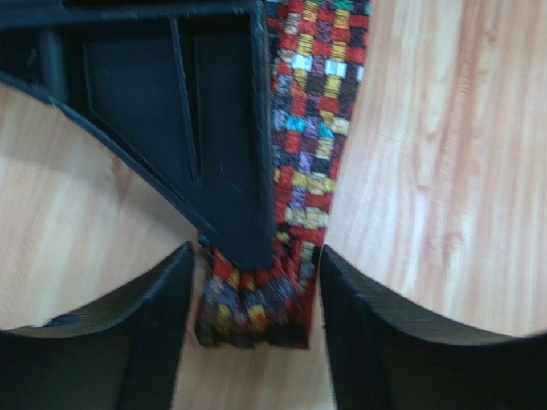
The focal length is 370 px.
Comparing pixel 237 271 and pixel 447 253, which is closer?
pixel 237 271

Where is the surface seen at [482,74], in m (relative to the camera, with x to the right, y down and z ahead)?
(0.099, -0.062, 0.180)

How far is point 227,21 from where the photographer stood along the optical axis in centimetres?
9.9

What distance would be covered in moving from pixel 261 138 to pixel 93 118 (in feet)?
0.17

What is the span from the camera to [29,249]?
5.81 inches

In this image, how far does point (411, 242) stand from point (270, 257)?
71 millimetres

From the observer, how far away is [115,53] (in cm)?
11.0

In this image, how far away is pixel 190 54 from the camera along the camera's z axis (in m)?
0.11

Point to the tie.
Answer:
(316, 102)

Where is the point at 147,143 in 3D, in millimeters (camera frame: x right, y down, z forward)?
(-40, -20, 117)

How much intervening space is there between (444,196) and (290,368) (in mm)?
100

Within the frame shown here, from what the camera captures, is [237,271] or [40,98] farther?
[237,271]

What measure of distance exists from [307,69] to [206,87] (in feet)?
0.18

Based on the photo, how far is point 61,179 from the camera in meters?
0.15

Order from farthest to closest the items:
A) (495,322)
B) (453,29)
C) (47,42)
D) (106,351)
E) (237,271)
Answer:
1. (453,29)
2. (495,322)
3. (237,271)
4. (47,42)
5. (106,351)

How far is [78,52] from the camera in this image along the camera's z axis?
0.11 metres

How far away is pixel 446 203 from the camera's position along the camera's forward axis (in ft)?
0.55

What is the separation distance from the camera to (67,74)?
105mm
